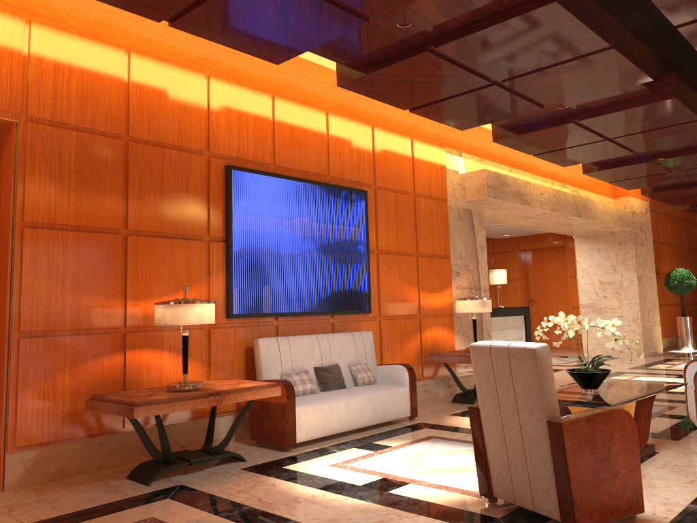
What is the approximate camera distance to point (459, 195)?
29.1 ft

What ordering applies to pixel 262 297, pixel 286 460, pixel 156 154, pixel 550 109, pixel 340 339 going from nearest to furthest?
pixel 286 460, pixel 156 154, pixel 262 297, pixel 340 339, pixel 550 109

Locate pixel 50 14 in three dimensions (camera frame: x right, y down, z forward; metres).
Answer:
(-2.35, -1.75, 4.74)

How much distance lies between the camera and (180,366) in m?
5.21

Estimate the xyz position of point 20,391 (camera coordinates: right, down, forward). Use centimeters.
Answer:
(-233, 109, 427)

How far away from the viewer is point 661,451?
470 centimetres

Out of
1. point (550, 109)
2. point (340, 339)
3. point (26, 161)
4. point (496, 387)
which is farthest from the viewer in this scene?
point (550, 109)

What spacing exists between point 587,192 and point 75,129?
10485 mm

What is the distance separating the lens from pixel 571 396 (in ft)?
14.5

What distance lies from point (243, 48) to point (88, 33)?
1307mm

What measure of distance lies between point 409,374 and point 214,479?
2.58m

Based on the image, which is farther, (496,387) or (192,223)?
(192,223)

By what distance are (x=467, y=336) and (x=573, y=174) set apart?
201 inches

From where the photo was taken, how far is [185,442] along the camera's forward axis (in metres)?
5.22

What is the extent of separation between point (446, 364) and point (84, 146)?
4934 millimetres

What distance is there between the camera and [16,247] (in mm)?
4380

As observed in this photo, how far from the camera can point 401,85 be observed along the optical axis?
226 inches

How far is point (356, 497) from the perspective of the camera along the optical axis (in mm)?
3788

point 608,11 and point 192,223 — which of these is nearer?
point 192,223

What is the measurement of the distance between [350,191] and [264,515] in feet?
13.5

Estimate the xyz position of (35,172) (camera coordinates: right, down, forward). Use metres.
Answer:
(-2.34, -0.48, 4.51)

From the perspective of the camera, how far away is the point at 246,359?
18.8ft

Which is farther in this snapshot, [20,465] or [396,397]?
[396,397]
